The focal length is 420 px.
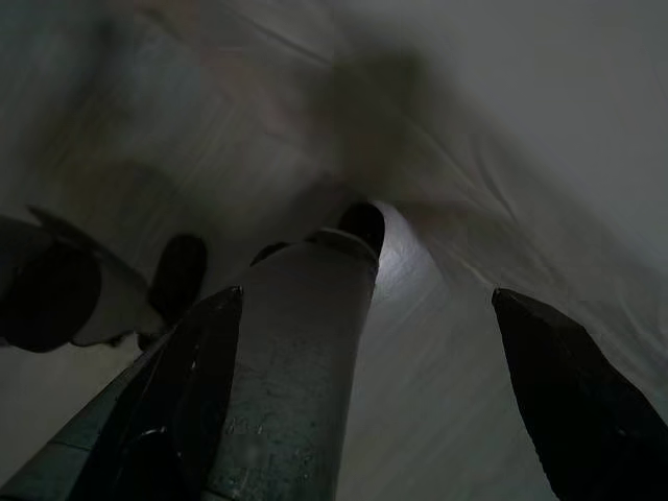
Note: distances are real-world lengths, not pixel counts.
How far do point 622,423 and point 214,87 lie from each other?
0.571 meters

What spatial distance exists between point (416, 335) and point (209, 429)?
51.3cm

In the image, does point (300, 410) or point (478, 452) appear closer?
point (300, 410)

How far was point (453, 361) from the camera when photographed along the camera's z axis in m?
0.569

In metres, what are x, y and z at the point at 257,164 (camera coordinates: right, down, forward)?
(-0.099, -0.107, 0.554)

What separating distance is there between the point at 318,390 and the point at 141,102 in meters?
0.559

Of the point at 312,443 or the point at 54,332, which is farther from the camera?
the point at 54,332

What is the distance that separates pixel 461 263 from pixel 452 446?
251mm

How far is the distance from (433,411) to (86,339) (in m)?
0.441

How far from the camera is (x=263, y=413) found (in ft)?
0.331

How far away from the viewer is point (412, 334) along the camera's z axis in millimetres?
572

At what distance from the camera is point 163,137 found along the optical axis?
22.15 inches

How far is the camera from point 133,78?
0.558 metres

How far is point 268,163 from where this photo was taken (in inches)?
21.74

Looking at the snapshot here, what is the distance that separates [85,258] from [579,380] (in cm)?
30.9

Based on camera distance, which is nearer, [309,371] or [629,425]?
[629,425]

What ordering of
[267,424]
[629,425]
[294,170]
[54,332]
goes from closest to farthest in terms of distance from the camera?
[629,425] < [267,424] < [54,332] < [294,170]

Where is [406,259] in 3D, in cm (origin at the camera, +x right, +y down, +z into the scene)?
(9.8, 1.7, 56.8)

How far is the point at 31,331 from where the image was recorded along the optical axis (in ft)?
0.894

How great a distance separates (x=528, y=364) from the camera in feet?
0.306

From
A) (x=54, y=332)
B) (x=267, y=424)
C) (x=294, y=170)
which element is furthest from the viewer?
(x=294, y=170)

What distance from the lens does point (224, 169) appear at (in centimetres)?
55.9

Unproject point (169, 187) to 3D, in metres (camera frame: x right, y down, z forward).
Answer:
(-0.220, -0.079, 0.569)
